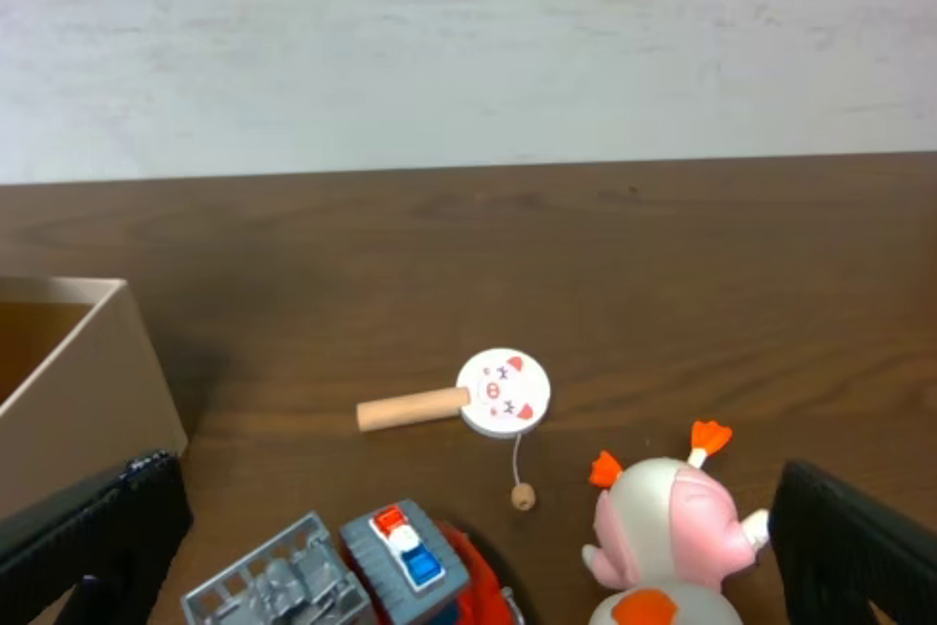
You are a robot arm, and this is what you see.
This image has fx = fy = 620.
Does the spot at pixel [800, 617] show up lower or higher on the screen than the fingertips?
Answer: lower
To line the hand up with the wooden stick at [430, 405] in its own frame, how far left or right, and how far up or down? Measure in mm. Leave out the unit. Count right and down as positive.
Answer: -22, 125
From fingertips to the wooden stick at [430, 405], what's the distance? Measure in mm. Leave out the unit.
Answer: 234
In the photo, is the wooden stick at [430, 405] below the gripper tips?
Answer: no
